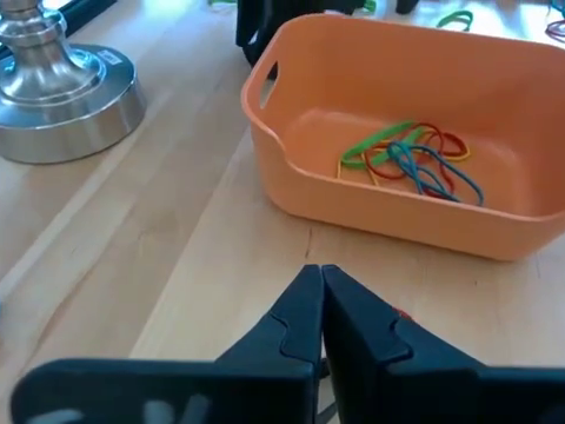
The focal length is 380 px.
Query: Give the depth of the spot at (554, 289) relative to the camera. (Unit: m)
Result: Depth: 0.226 meters.
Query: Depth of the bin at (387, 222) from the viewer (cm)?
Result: It's about 22.7 centimeters away.
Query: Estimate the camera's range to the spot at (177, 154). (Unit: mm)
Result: Close to 292 millimeters.
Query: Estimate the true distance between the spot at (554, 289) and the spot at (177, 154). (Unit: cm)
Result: approx 26.6 centimeters
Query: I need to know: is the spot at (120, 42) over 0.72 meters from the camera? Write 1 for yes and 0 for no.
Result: 0
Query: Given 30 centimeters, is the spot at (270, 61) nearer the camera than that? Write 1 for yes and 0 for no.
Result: 1
